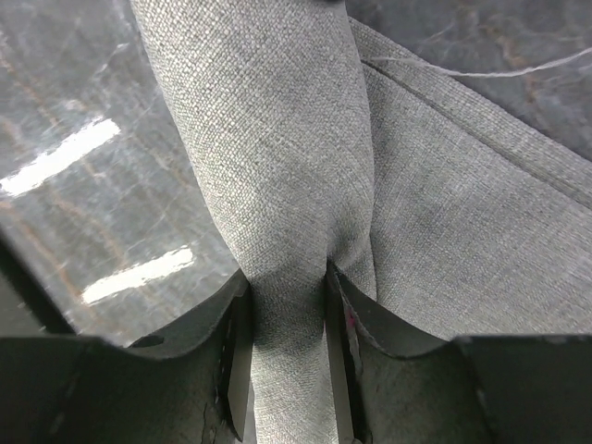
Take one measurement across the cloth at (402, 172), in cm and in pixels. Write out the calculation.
Physical size ≈ 11.1 cm
Endpoints: (216, 226), (539, 133)
Apparent size = √((539 - 216)² + (226 - 133)²) = 336 px
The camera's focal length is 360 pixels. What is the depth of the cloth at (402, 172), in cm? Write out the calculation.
Depth = focal length · physical size / apparent size = 360 · 11.1 / 336 = 11.9 cm
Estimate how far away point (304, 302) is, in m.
0.125
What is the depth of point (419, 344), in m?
0.070
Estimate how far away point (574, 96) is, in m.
0.113
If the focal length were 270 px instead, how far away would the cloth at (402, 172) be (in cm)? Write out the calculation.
Depth = focal length · physical size / apparent size = 270 · 11.1 / 336 = 8.9 cm
